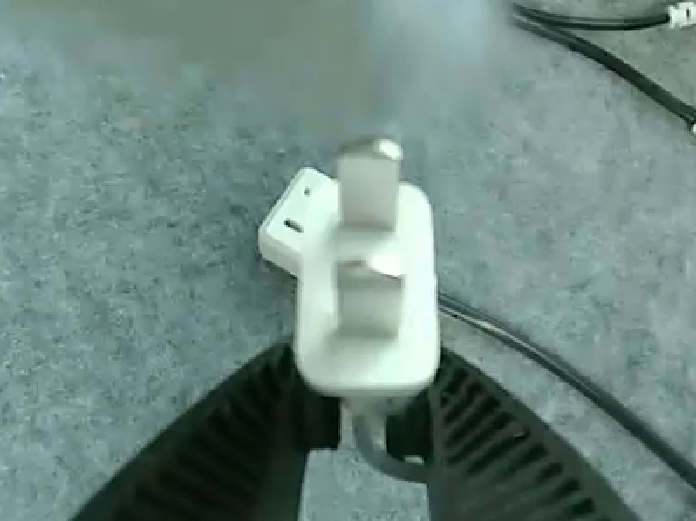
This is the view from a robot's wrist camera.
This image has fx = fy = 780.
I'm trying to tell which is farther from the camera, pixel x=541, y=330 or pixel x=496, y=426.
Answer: Pixel x=541, y=330.
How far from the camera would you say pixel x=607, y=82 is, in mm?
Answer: 285 millimetres.
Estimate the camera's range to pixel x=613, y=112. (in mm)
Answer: 281 millimetres.
